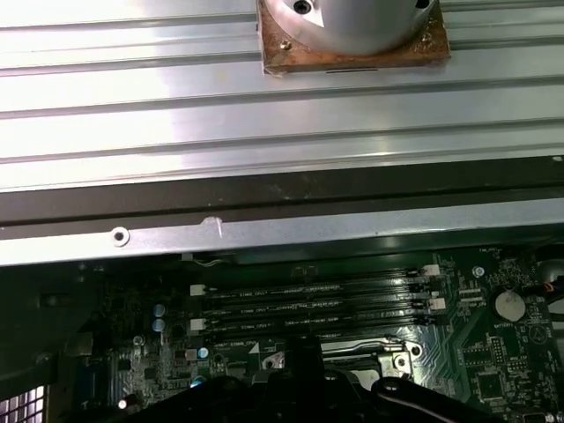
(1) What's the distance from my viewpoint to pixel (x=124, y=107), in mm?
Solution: 280mm
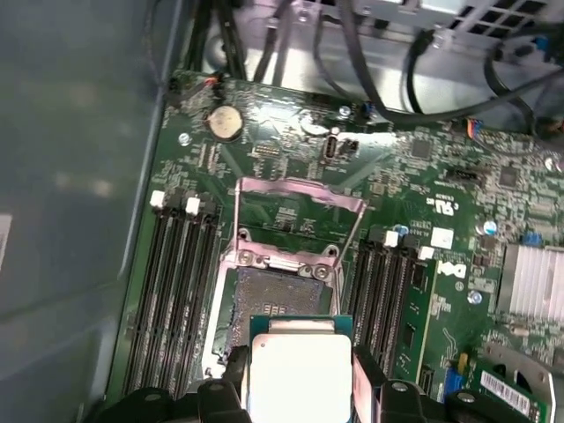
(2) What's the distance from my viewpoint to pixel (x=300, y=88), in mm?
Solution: 235mm
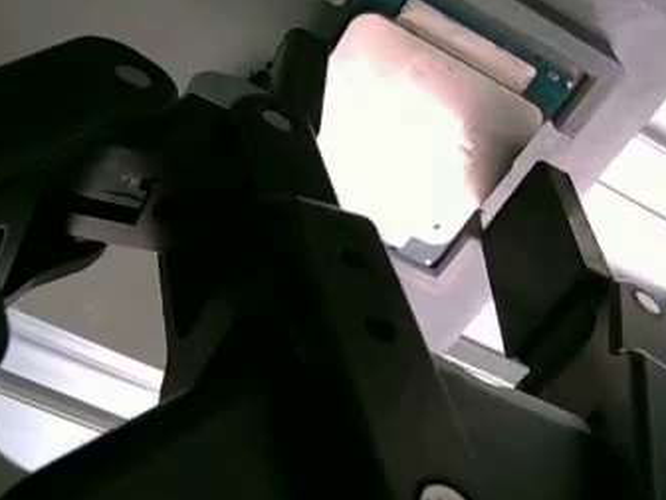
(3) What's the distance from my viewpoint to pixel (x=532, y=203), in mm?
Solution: 149mm
